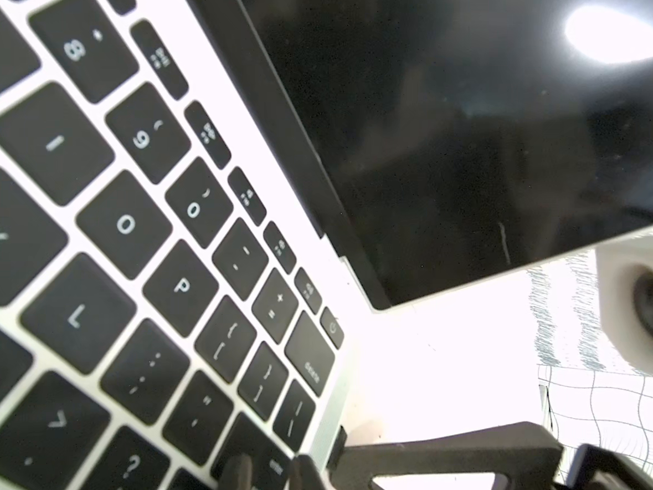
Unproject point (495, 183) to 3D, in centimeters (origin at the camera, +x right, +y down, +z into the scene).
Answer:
(5.0, -1.7, 12.3)

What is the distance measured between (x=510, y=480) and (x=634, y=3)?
0.136m

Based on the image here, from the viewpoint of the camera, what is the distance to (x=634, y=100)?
4.20 inches

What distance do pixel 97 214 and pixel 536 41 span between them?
0.106 m

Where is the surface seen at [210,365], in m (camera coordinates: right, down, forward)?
(-0.029, 0.028, 0.087)

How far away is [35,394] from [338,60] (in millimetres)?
100

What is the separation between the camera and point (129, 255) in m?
0.072

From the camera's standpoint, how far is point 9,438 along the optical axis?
0.170 feet

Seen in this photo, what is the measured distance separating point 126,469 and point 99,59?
0.254ft

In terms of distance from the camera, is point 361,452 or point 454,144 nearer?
point 454,144

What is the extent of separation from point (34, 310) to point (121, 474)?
35 mm

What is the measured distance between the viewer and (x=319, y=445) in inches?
4.83

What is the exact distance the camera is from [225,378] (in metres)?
0.091

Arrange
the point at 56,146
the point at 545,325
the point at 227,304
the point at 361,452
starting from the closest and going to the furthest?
the point at 56,146 < the point at 227,304 < the point at 361,452 < the point at 545,325

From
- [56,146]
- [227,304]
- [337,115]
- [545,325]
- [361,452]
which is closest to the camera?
[56,146]

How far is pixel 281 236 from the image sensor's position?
0.113 m

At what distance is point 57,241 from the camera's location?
61 mm

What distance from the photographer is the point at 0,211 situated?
0.054 metres

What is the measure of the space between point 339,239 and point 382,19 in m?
0.066

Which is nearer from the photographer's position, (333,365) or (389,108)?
(389,108)

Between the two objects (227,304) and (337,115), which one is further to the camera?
(337,115)

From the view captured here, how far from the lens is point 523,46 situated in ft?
0.329

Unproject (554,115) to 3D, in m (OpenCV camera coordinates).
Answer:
(0.058, -0.031, 0.109)
